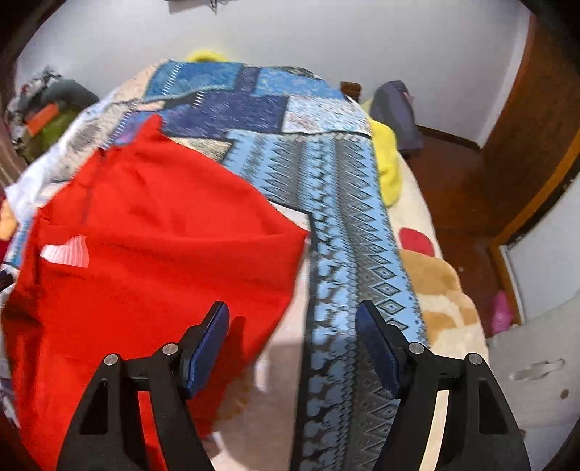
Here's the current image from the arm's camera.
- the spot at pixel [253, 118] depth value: 29.5 cm
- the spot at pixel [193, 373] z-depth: 6.4 cm
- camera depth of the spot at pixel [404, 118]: 100.2 cm
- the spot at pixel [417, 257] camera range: 20.5 cm
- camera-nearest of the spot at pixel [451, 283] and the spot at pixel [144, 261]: The spot at pixel [144, 261]
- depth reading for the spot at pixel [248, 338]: 13.5 cm
